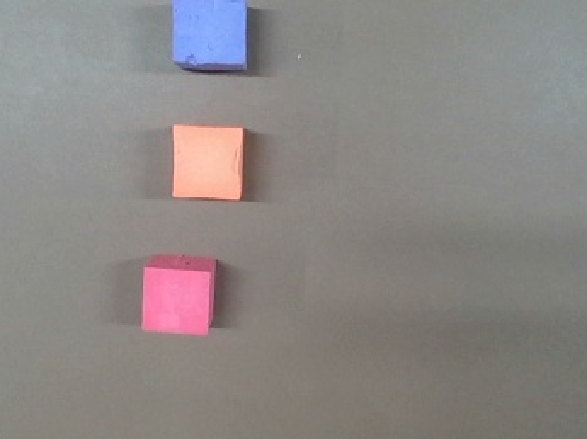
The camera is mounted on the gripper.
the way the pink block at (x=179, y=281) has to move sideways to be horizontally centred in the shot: right.
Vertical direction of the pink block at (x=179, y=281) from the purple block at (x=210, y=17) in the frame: down
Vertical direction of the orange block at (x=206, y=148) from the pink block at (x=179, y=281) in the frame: up
